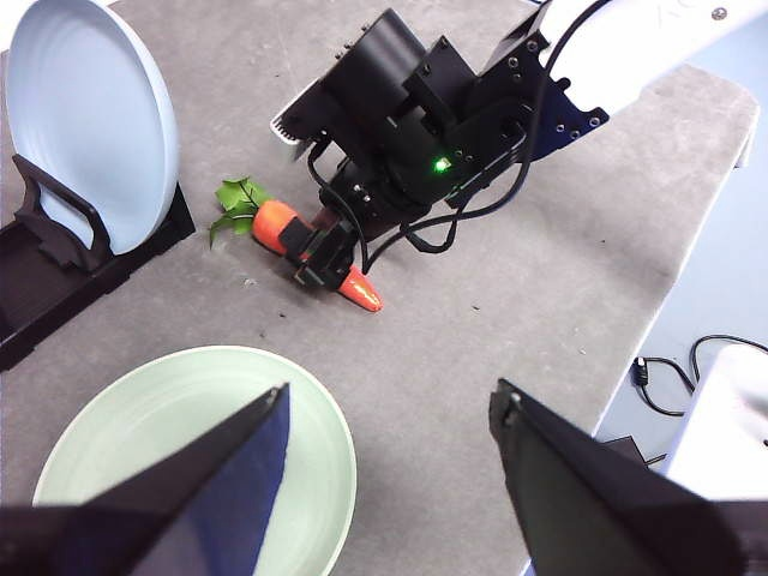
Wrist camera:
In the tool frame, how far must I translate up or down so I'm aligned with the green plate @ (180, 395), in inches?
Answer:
5.6 down
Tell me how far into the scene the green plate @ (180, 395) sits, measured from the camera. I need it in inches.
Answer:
15.7
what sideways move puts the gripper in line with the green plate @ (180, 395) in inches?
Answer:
6.1 to the left
